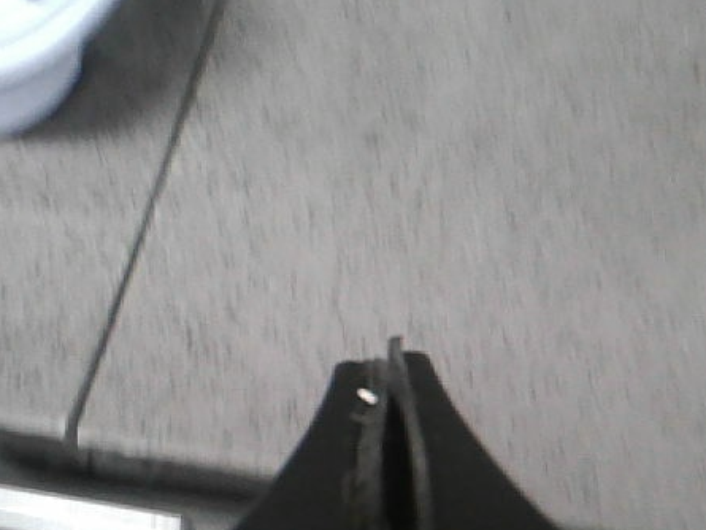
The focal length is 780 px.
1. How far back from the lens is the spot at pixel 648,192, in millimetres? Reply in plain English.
The spot at pixel 648,192 has a depth from the camera of 343 millimetres.
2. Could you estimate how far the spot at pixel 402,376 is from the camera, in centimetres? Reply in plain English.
Seen from the camera, the spot at pixel 402,376 lies at a depth of 10.6 centimetres.
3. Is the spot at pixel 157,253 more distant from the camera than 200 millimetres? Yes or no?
Yes
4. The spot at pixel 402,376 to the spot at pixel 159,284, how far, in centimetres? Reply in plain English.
As the crow flies, the spot at pixel 402,376 to the spot at pixel 159,284 is 22.0 centimetres.
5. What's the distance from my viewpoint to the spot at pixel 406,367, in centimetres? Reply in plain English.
The spot at pixel 406,367 has a depth from the camera of 10.9 centimetres.
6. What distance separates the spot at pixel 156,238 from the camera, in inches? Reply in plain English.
The camera sees the spot at pixel 156,238 at a depth of 12.6 inches.
